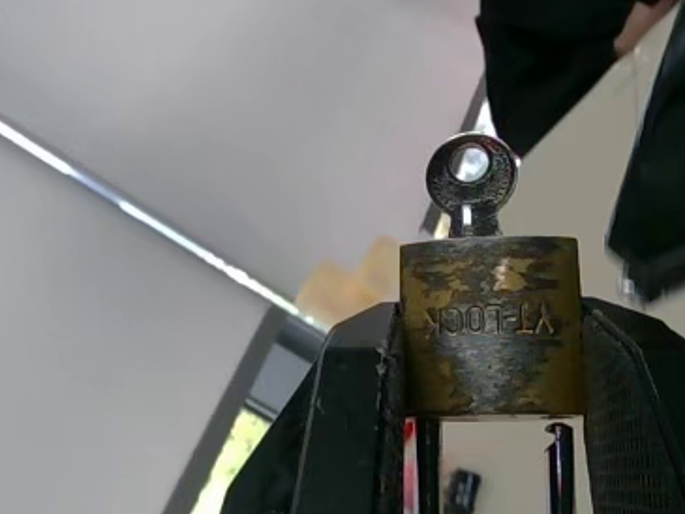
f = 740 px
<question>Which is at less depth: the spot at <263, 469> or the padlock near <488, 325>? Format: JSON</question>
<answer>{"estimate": "spot at <263, 469>"}</answer>
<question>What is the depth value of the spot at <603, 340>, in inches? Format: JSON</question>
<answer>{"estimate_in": 3.2}</answer>
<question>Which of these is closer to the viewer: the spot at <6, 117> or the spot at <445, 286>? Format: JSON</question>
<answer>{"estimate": "spot at <445, 286>"}</answer>
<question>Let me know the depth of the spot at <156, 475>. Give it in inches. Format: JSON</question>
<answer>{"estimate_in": 34.5}</answer>
